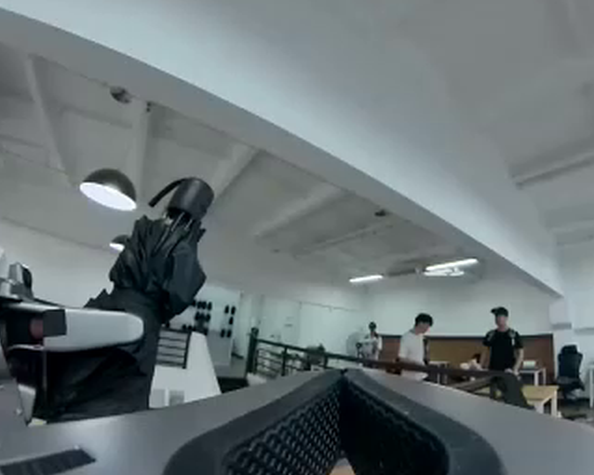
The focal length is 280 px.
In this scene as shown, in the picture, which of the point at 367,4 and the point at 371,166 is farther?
the point at 367,4

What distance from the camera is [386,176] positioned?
5.206 ft

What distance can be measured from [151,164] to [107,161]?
93.0 cm

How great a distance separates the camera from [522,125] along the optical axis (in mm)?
2513

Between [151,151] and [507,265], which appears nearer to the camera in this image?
[507,265]

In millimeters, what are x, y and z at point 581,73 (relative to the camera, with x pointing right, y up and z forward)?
(2687, 1627, 1617)

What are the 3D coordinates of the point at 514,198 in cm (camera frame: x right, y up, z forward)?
(290.8, 52.4, 305.9)

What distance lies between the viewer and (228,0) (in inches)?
49.52

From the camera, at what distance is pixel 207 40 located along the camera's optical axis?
1143 mm

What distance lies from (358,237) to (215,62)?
4996 mm

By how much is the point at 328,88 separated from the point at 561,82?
254.4cm

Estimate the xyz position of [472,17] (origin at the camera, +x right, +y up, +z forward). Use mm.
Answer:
(1393, 1882, 1692)

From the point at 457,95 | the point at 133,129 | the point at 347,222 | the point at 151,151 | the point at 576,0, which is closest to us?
the point at 576,0

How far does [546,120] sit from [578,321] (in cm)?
443.6

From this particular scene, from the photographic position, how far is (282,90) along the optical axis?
1.319 metres

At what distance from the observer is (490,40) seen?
5.895ft

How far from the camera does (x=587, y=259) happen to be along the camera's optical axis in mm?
3896

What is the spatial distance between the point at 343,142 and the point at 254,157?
3.239 meters

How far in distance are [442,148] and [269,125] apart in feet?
5.270

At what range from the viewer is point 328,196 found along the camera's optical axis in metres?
4.777

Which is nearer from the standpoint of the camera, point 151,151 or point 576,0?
point 576,0

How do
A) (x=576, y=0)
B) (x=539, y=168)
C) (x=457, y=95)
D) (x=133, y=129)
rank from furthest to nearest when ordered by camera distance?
(x=133, y=129)
(x=539, y=168)
(x=457, y=95)
(x=576, y=0)

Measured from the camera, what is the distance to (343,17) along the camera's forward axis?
69.88 inches
